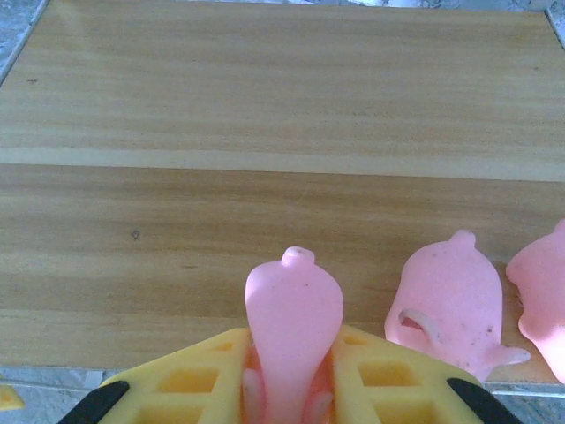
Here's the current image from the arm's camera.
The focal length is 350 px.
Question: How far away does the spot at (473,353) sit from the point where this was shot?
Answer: About 9.3 cm.

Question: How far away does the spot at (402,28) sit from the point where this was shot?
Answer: About 19.0 cm.

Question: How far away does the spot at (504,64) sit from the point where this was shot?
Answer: About 17.8 cm.

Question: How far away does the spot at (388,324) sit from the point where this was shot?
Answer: About 10.8 cm.

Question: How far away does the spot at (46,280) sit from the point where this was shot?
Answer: About 12.2 cm.

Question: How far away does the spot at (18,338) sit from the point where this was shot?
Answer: About 11.3 cm.

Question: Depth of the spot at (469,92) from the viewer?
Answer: About 16.8 cm.

